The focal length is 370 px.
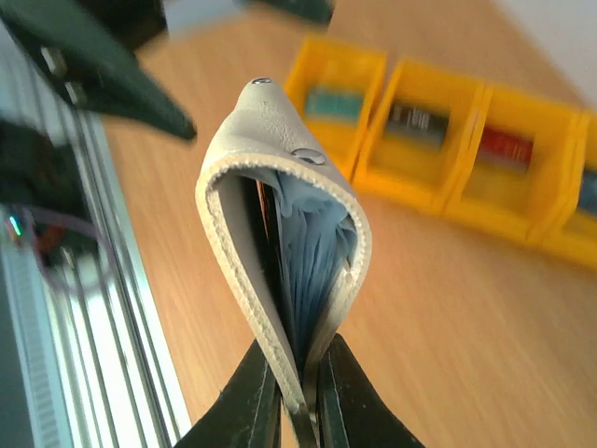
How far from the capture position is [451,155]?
47.2cm

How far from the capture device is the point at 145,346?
0.445 metres

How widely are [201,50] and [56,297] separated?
0.432 m

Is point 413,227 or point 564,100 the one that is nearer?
point 413,227

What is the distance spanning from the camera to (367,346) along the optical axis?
43.8cm

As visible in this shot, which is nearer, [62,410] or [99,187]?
[62,410]

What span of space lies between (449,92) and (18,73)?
2.218 feet

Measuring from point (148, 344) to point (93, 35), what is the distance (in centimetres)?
39.5

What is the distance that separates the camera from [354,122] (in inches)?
21.38

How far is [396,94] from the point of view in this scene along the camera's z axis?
541 mm

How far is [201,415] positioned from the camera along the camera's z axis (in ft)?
1.363

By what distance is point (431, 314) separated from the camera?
0.450m

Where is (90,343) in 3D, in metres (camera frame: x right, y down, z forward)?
(-0.253, 0.151, 0.446)

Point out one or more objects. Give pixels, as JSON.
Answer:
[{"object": "card holder", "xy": [280, 233]}]

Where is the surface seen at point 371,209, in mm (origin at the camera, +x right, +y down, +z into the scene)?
(103, -16, 499)

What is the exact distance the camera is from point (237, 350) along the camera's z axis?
0.440m

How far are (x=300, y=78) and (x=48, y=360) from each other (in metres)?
0.494

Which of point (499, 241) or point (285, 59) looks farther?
point (285, 59)
